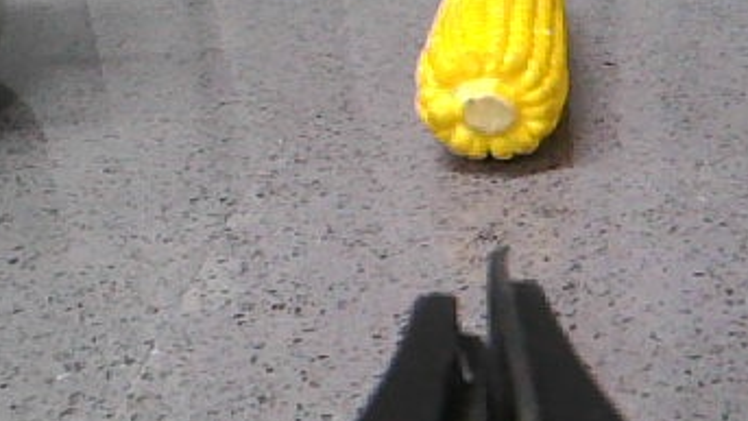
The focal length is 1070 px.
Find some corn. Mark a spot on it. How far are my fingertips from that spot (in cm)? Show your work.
Where the fingertips would meet: pixel (489, 374), depth ≈ 11.7 cm
Corn: pixel (493, 49), depth ≈ 34.8 cm
Forward = object depth - fingertip depth = 34.8 - 11.7 = 23.1 cm
Right of the fingertips ≈ 0.8 cm
Down from the fingertips ≈ -4.2 cm
Distance = √(forward² + right² + down²) = √(23.1² + 0.8² + (-4.2)²) = 23.5 cm
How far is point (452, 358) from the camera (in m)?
0.096
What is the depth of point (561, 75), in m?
0.355
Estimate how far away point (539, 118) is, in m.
0.346
